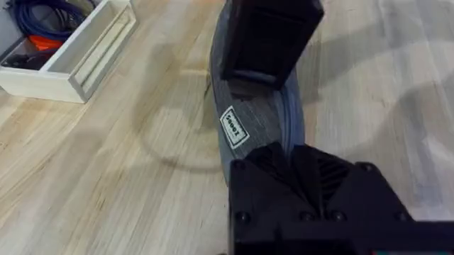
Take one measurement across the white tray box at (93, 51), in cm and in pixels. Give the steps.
Actual size ≈ 18.7 cm
Endpoints: (23, 96), (135, 25)
Apparent size = √((135 − 23)² + (96 − 25)²) = 133 px
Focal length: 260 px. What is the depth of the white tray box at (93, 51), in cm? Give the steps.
Depth = focal length × actual size ÷ apparent size = 260 × 18.7 ÷ 133 = 36.6 cm
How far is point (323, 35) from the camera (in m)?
0.384
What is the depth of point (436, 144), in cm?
26.6
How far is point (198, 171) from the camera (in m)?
0.262
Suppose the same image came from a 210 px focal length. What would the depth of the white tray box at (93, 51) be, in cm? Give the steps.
Depth = focal length × actual size ÷ apparent size = 210 × 18.7 ÷ 133 = 29.5 cm
